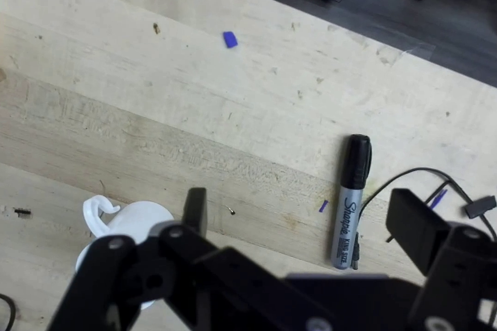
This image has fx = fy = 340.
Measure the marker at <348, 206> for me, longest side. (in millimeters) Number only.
140

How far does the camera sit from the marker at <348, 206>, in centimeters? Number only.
32.7

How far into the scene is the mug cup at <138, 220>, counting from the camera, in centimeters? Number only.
30.1

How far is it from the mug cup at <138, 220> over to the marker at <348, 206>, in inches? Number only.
7.8

